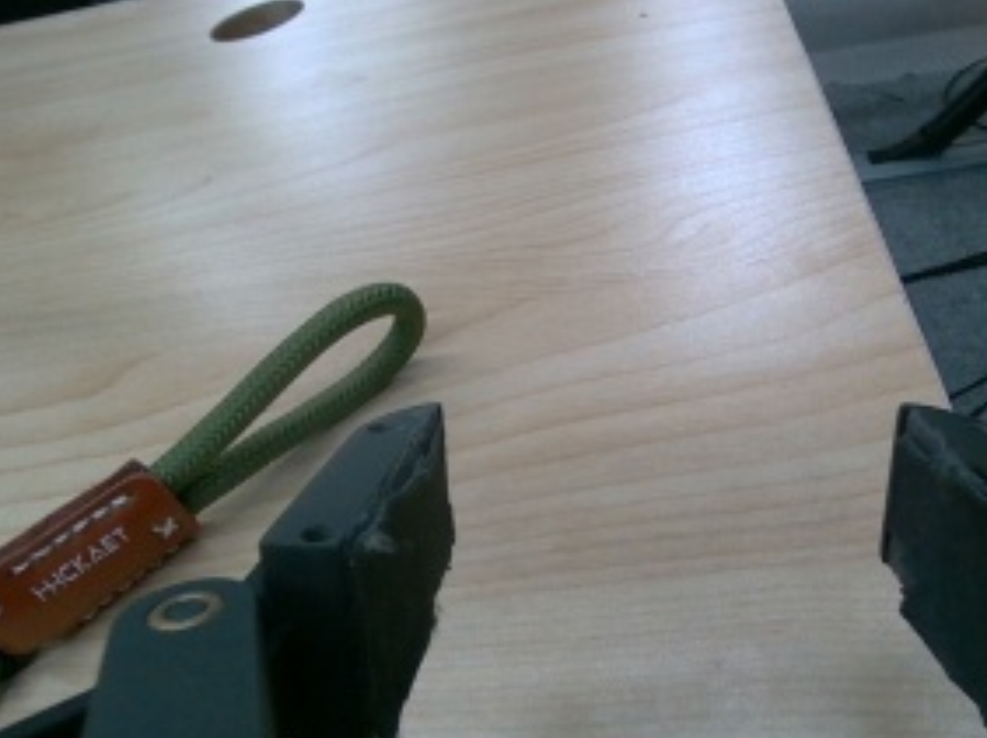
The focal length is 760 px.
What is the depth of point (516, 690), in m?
0.127
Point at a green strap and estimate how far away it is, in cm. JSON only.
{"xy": [204, 466], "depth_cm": 15.6}
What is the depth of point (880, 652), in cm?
12.0
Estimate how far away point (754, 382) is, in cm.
16.2
